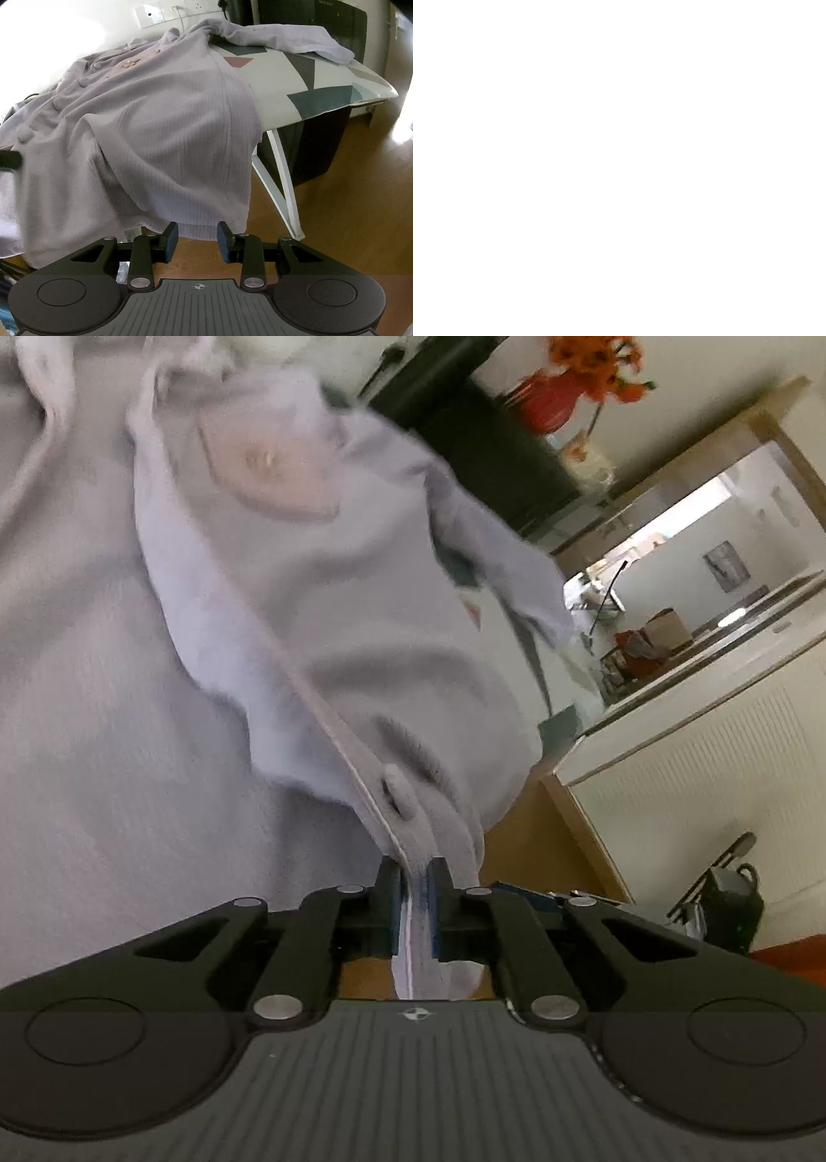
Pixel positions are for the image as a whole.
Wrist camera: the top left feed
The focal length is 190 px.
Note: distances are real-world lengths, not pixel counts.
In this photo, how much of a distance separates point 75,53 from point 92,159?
24.73 inches

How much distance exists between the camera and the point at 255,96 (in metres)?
0.190

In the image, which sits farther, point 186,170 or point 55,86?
point 55,86

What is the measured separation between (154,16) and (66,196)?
64.4cm

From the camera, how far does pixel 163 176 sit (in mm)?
166

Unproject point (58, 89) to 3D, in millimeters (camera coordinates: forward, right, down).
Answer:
(304, -307, -195)

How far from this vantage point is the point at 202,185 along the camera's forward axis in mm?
180

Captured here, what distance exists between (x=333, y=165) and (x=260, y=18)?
2.741 feet

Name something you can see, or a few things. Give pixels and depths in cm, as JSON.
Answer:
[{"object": "ironing board", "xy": [335, 85], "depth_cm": 18.6}, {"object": "lilac knitted cardigan", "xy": [144, 123], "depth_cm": 17.4}, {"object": "wooden floor", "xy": [348, 206], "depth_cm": 76.4}]

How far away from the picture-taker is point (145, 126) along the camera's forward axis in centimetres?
17.3

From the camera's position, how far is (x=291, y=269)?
60 millimetres

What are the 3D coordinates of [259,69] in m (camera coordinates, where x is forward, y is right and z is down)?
(0.230, 0.083, -0.153)

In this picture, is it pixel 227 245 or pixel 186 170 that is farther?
pixel 186 170

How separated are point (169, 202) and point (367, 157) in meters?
1.306

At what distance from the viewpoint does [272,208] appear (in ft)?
2.869

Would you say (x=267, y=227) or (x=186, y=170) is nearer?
(x=186, y=170)

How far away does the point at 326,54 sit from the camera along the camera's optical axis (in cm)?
22.9

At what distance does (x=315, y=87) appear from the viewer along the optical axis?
18.7 cm
